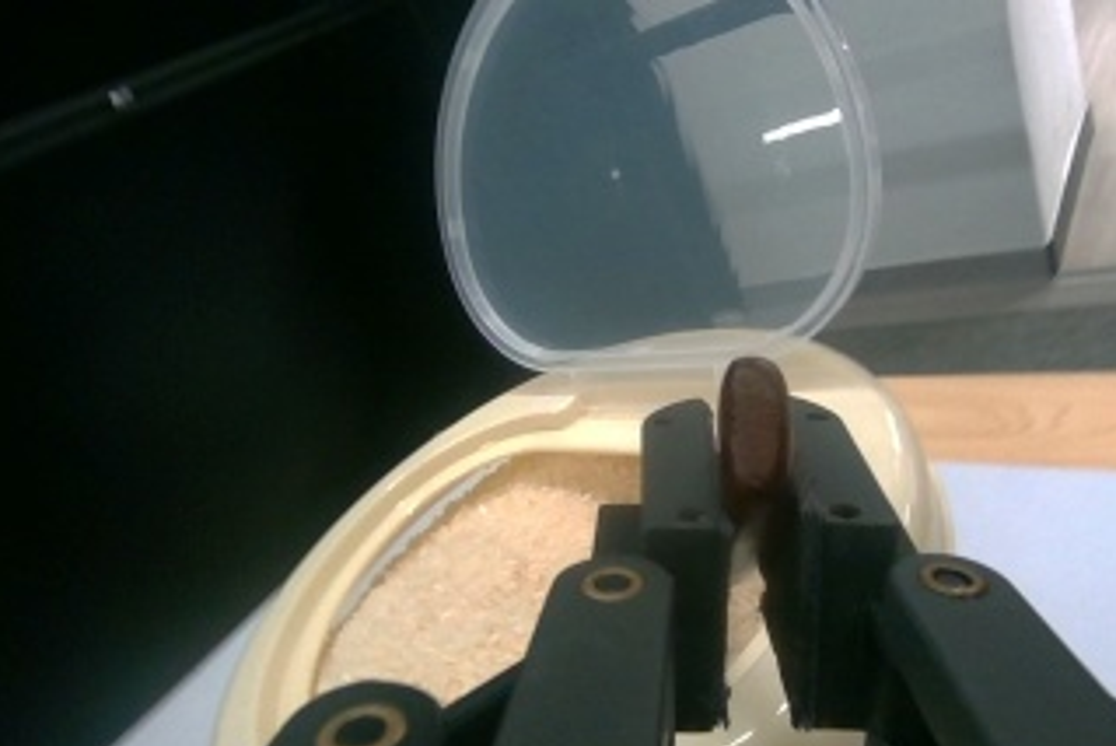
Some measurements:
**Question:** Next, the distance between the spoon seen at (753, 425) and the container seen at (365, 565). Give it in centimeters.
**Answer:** Close to 19 centimeters.

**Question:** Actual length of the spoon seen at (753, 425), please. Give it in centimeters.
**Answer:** It's 2 centimeters long.

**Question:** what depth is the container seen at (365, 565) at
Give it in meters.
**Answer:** I'd say 0.24 meters.

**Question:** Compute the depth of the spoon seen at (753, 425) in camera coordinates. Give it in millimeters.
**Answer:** Looks like 90 millimeters.

